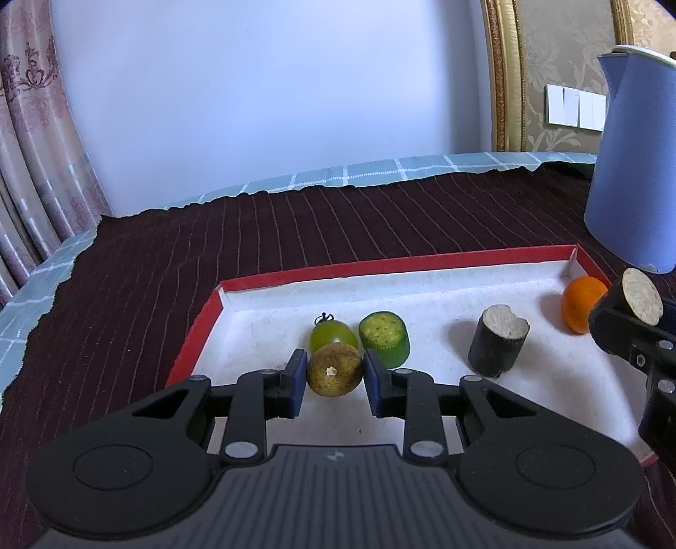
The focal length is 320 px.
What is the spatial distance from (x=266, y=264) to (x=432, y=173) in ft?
0.95

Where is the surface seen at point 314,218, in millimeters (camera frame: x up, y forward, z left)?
(77, 382, 25)

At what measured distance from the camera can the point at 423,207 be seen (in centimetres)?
36.1

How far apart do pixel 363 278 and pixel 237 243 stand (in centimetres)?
19.1

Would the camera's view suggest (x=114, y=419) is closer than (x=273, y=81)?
Yes

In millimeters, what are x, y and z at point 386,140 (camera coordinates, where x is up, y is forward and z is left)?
(341, 708, -125)

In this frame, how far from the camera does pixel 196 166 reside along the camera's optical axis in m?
0.80

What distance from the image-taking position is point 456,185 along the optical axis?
1.301 ft

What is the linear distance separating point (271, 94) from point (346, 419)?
0.74m

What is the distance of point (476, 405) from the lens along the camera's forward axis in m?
0.08

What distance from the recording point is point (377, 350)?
7.48 inches

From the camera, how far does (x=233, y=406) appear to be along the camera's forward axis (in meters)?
0.08

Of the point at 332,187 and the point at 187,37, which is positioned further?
the point at 187,37

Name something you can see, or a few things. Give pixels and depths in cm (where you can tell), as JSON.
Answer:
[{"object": "round brown-green fruit", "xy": [335, 370], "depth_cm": 13.1}, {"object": "orange", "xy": [581, 304], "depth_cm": 17.3}, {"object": "red-rimmed white tray", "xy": [380, 266], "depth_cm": 23.9}, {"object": "green cut cylinder", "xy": [385, 338], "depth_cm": 19.0}, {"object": "curtain", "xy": [34, 148]}, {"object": "green tomato", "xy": [334, 336]}]

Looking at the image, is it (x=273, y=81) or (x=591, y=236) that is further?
(x=273, y=81)

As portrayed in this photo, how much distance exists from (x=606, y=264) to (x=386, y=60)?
0.61 meters

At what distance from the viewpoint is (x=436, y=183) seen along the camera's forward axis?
15.92 inches

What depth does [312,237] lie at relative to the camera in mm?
349
